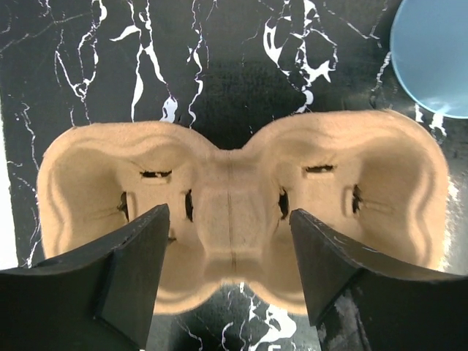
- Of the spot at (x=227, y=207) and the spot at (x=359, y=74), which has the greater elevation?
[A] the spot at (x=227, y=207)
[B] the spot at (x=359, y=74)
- A
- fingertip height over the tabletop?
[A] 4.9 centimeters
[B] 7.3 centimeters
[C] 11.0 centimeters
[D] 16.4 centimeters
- B
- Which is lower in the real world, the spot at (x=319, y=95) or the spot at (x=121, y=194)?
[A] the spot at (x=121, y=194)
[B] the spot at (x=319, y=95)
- B
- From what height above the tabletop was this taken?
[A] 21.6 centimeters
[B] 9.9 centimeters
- A
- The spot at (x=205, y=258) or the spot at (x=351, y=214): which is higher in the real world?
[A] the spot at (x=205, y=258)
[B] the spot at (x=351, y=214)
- A
